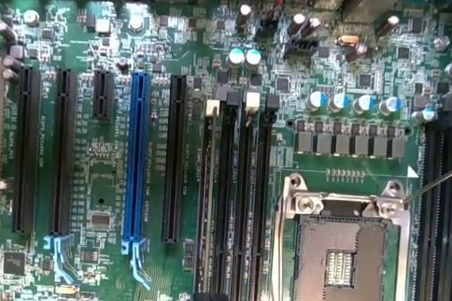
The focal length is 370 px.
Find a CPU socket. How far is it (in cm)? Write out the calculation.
Location: (341, 263)
Edges: (273, 254), (407, 261)
Apparent size = √((407 - 273)² + (261 - 254)²) = 134 px
Real size ≈ 7.6 cm
Depth = focal length × real size / apparent size = 370 × 7.6 / 134 = 21.0 cm
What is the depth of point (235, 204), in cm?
20.4
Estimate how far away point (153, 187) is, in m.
0.206
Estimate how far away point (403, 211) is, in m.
0.204
